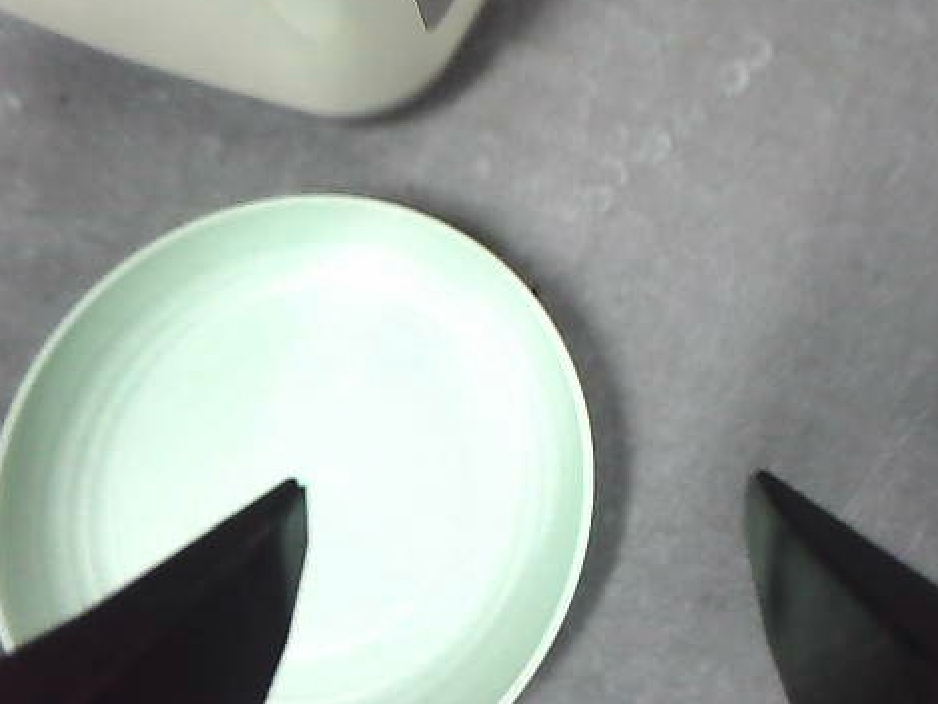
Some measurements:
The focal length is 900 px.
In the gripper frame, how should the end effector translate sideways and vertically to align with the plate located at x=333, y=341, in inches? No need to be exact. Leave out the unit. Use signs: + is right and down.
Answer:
(-3, 3)
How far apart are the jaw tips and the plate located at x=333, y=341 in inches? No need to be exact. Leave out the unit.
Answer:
9
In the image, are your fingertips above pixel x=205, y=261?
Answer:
no
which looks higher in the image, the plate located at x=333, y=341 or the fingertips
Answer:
the plate located at x=333, y=341
